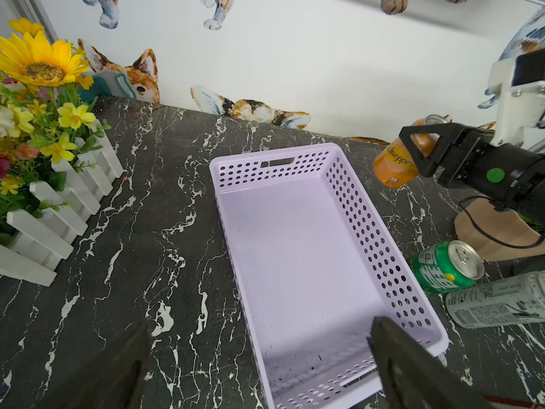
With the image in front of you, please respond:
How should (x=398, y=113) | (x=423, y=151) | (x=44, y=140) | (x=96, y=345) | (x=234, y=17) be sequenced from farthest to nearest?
(x=398, y=113) → (x=234, y=17) → (x=423, y=151) → (x=96, y=345) → (x=44, y=140)

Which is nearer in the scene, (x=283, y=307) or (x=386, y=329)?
(x=386, y=329)

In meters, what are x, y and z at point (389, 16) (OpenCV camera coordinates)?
(0.204, -0.310, 0.402)

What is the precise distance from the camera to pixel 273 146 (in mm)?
528

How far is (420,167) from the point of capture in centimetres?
35.8

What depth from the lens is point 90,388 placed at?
0.06 metres

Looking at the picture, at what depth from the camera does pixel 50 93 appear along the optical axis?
22.8 cm

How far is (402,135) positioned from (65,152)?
0.46 metres

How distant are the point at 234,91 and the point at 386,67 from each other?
0.33 m

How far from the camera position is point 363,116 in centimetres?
56.9

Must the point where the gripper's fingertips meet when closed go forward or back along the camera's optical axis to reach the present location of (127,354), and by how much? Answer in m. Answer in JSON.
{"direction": "back", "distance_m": 0.021}

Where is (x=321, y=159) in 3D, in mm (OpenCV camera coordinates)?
(96, -85, 460)

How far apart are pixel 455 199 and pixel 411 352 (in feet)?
2.12

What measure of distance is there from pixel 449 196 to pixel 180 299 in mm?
638

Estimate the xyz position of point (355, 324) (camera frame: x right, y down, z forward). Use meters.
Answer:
(0.131, 0.180, 0.375)

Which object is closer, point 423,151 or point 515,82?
point 515,82

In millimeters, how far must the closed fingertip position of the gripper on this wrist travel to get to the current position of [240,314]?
274

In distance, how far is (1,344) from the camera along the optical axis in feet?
0.88

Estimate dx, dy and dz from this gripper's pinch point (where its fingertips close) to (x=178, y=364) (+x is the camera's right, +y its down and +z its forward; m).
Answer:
(-0.120, 0.148, 0.204)

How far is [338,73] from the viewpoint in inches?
19.11

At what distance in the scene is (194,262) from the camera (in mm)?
365

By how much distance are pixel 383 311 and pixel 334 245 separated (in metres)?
0.12

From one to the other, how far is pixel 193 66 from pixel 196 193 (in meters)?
0.26

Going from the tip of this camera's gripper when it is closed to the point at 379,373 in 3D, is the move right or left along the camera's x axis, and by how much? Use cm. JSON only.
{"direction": "right", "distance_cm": 4.8}

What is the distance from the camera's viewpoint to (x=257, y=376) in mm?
314

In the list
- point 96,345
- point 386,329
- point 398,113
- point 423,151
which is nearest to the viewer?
point 386,329

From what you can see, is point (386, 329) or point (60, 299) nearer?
point (386, 329)
